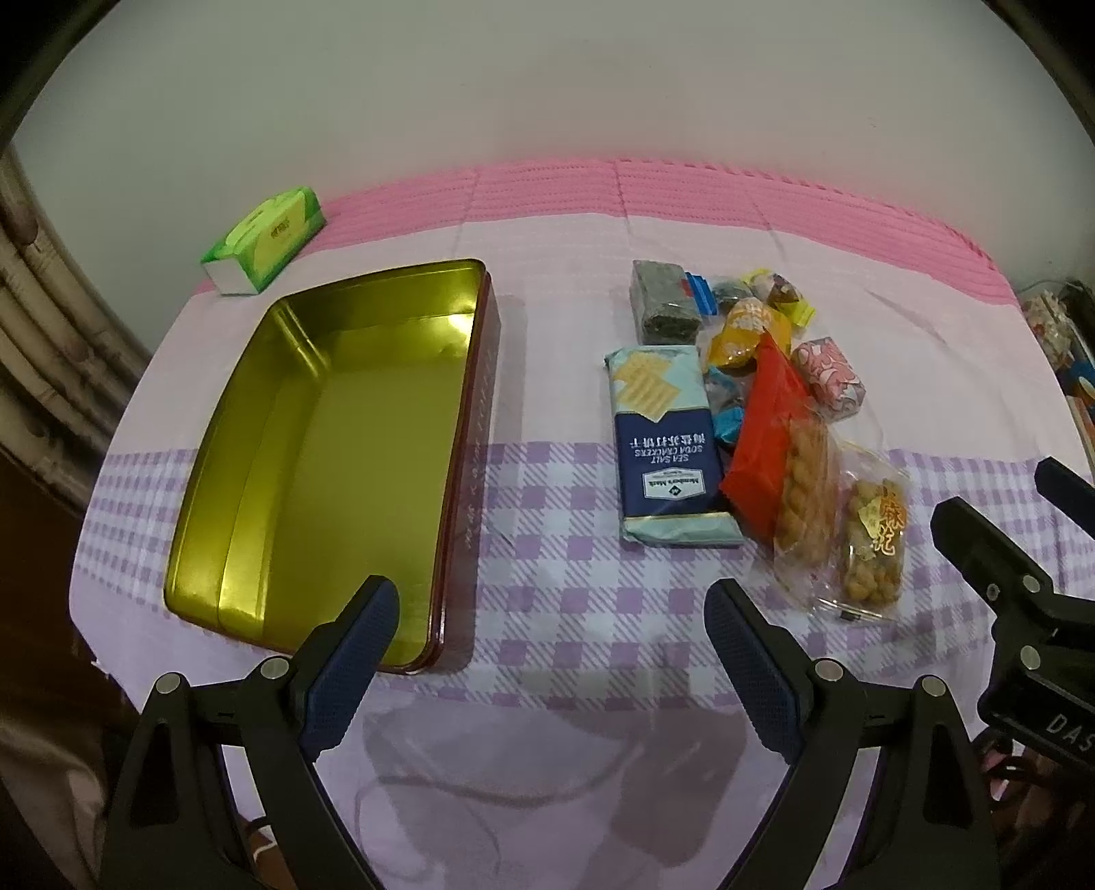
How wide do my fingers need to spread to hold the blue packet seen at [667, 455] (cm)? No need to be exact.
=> 5 centimetres.
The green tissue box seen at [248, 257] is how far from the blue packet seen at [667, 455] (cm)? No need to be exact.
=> 45 centimetres.
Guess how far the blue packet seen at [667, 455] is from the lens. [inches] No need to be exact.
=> 8 inches.
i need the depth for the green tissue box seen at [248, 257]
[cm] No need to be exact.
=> 32 centimetres.
